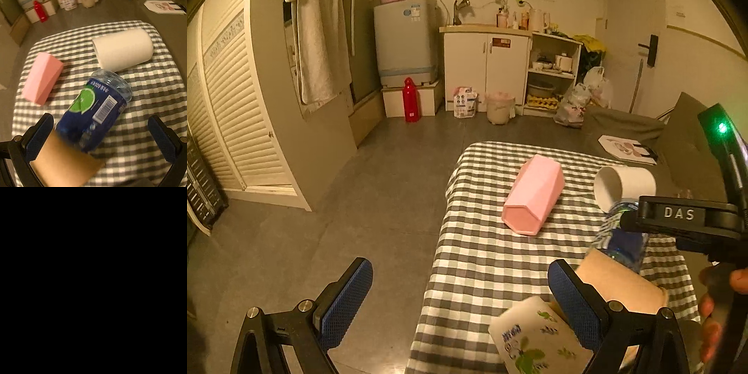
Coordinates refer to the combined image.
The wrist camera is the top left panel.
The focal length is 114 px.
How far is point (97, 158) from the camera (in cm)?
15.6
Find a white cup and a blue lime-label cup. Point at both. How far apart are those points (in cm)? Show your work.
White cup: pixel (123, 52), depth ≈ 17.6 cm
Blue lime-label cup: pixel (95, 111), depth ≈ 13.2 cm
Offset across the image ≈ 9.3 cm
Depth offset = 17.6 − 13.2 = 4.4 cm
Total distance = √(offset across the image² + depth offset²) = √(9.3² + 4.4²) = 10.3 cm
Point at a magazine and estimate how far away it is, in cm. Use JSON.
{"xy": [166, 6], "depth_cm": 64.1}
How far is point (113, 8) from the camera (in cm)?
123.9
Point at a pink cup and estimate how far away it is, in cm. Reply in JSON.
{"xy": [42, 76], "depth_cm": 18.6}
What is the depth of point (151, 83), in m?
0.203
